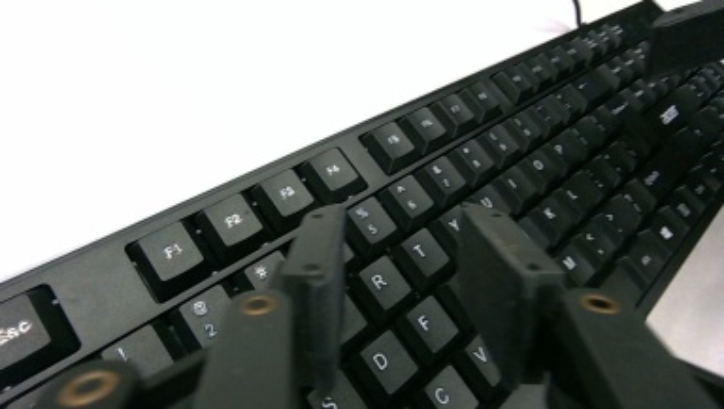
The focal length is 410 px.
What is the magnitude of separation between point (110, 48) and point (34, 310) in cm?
11.4

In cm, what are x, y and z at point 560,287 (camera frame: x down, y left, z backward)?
(1.5, -3.6, -7.2)

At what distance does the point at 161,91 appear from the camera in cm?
16.3

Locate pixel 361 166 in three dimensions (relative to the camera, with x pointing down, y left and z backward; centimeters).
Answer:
(-1.4, 0.0, -15.0)

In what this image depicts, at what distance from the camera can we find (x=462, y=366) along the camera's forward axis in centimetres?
12.6

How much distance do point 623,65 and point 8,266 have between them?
0.302 m

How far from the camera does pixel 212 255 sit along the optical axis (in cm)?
12.0

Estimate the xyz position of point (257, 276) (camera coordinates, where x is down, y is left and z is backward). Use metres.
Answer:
(0.020, 0.030, -0.117)

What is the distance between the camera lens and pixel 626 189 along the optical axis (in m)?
0.188

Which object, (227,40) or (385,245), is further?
(227,40)

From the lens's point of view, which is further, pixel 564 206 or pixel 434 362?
pixel 564 206

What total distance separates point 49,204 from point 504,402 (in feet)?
0.509

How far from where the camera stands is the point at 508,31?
10.23 inches

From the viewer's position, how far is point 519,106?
19.6 centimetres

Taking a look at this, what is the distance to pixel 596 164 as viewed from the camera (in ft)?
0.622

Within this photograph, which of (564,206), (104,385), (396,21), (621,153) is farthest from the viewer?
(396,21)

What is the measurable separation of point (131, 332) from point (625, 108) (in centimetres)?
24.8

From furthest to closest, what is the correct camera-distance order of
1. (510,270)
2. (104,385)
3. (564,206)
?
(564,206) → (510,270) → (104,385)

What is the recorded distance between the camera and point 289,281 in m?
0.074

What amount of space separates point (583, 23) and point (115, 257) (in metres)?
0.308

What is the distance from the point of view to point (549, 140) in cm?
19.2

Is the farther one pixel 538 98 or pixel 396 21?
pixel 396 21

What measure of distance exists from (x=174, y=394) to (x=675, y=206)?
22.6 centimetres
